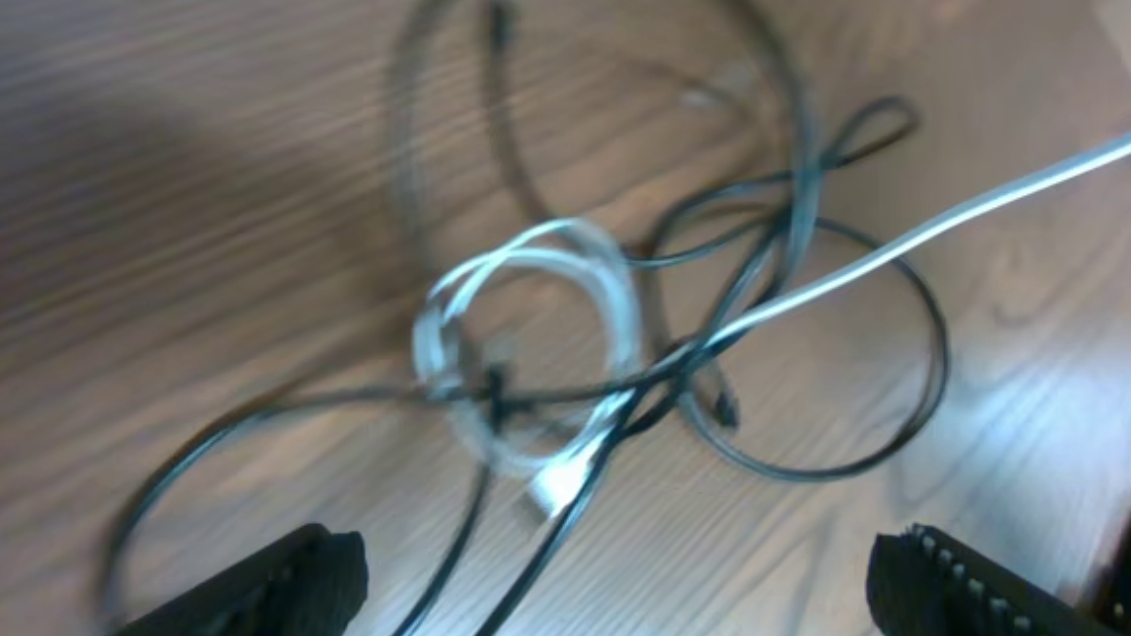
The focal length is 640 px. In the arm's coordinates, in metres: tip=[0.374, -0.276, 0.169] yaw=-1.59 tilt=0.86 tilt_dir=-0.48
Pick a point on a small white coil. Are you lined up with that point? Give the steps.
Small white coil: at (537, 336)
Spot straight below the gripper: (404, 540)
Error right in the picture ≈ 0.048 m
Error up in the picture ≈ 0.087 m
Picture right, in the arm's axes = (cos(yaw), sin(yaw)) = (cos(-1.59), sin(-1.59)) = (-0.019, -1.000)
Picture up, in the arm's axes = (-sin(yaw), cos(yaw)) = (1.000, -0.019)
Move = error right × picture right + error up × picture up = 0.048 × (-0.019, -1.000) + 0.087 × (1.000, -0.019) = (0.086, -0.050) m
Target = tip + move = (0.374, -0.276) + (0.086, -0.050) = (0.460, -0.326) m
Distance to move = √(0.086² + (-0.050)²) = 0.099 m
Lined up (within 0.02 m)? 0.099 ≥ 0.02, so no
